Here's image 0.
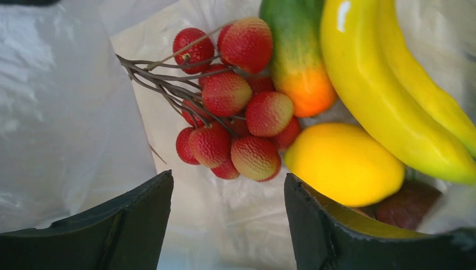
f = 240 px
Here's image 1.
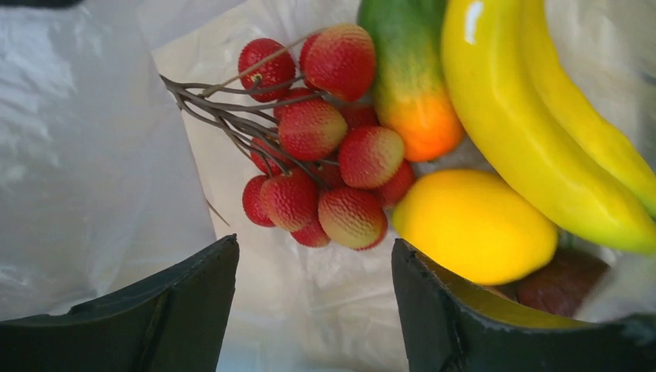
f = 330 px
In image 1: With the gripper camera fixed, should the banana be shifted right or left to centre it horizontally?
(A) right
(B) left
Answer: (B)
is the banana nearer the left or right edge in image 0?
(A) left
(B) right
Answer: (B)
